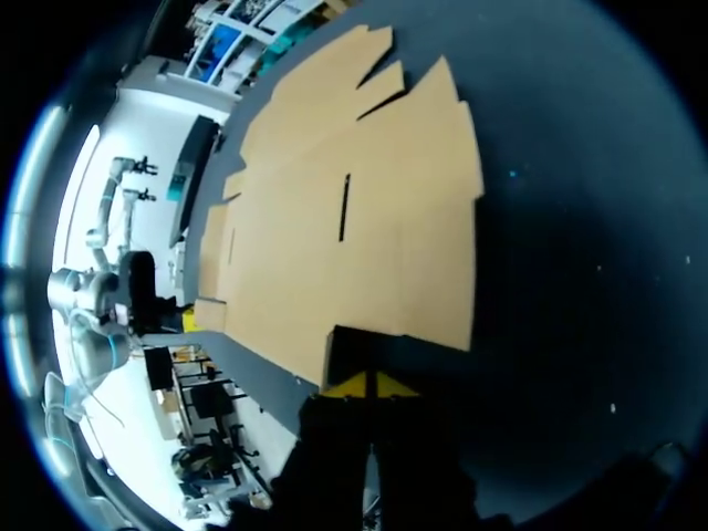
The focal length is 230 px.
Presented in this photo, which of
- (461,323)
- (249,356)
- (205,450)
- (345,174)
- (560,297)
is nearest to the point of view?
(560,297)

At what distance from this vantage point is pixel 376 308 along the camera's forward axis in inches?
4.40

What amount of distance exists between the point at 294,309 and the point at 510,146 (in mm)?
158

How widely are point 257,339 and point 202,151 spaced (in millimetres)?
1378

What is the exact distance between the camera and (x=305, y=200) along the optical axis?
0.15m

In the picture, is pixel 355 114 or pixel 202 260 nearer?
pixel 355 114

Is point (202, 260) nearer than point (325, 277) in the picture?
No

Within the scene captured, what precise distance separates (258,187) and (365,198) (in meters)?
0.16

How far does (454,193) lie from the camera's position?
0.09 m

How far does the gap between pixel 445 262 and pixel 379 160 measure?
7.0 centimetres

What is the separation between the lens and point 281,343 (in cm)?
16.1

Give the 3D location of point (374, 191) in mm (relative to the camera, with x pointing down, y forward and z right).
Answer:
(-50, 118, 2)

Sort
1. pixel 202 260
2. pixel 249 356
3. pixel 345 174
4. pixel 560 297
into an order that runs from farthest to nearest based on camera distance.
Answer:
1. pixel 202 260
2. pixel 249 356
3. pixel 345 174
4. pixel 560 297

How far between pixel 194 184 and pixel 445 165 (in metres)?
1.39

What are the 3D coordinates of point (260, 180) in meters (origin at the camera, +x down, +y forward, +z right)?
(-0.112, 0.213, -0.119)

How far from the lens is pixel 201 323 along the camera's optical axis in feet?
0.71

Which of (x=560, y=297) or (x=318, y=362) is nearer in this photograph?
(x=560, y=297)

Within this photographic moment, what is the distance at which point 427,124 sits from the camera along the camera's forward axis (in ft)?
0.33

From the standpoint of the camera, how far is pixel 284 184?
0.582ft

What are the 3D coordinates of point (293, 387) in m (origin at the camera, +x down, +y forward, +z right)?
(0.077, 0.153, -0.057)

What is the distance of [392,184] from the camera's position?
111 millimetres

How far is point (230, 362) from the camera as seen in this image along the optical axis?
238mm

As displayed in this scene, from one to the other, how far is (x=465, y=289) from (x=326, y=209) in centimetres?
9.8
